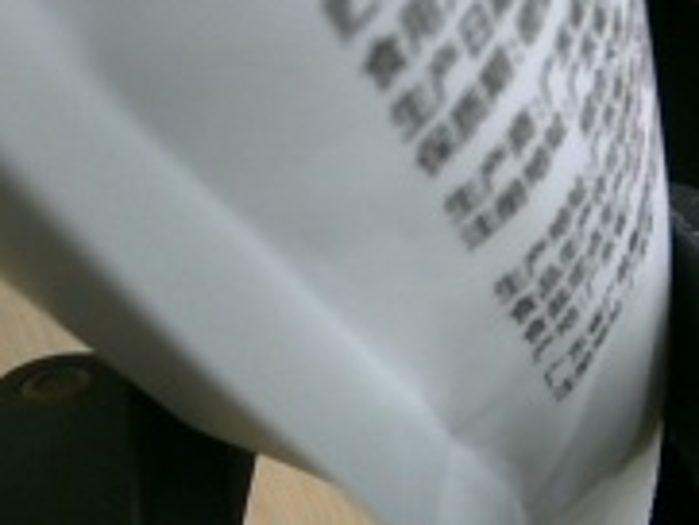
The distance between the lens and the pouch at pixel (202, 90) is 45 millimetres.
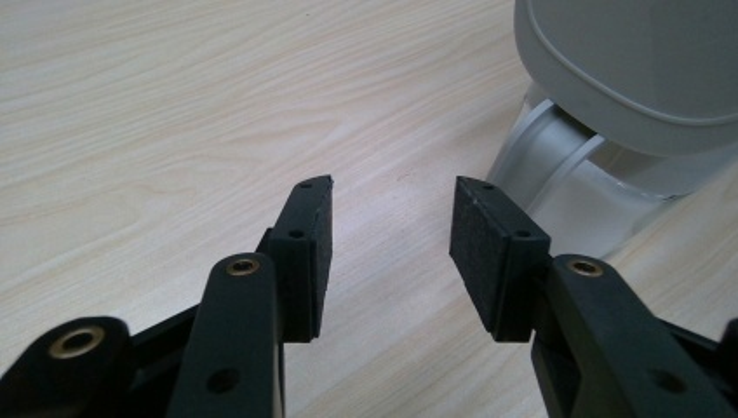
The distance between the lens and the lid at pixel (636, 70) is 99 millimetres.
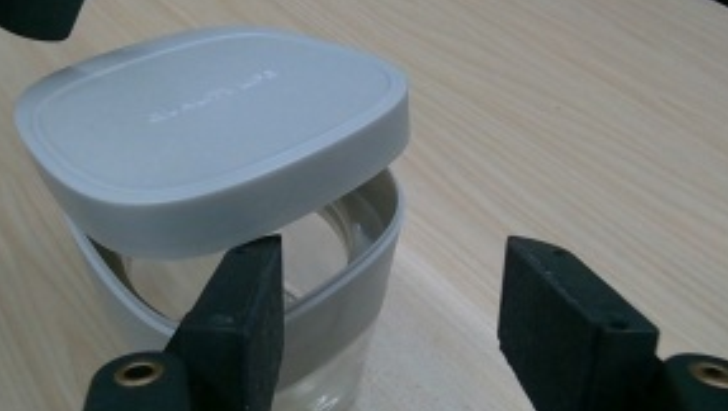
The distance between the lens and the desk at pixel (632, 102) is 361 millimetres.
